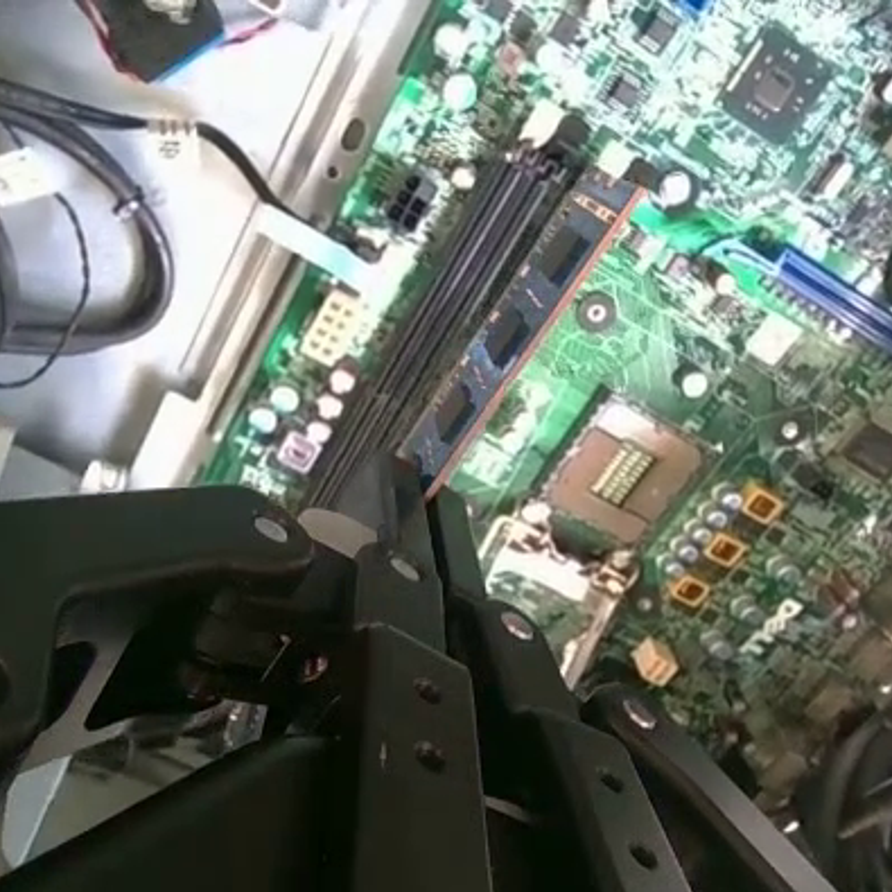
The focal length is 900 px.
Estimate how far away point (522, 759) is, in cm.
9.6
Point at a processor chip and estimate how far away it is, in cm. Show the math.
Pixel: (775, 89)
Endpoints: (743, 63), (811, 108)
Size in the image = √((811 − 743)² + (108 − 63)²) = 82 px
Real size ≈ 2.2 cm
Depth = focal length × real size ÷ size in the image = 900 × 2.2 ÷ 82 = 24.1 cm
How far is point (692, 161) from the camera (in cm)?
24.4
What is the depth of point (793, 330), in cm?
26.7
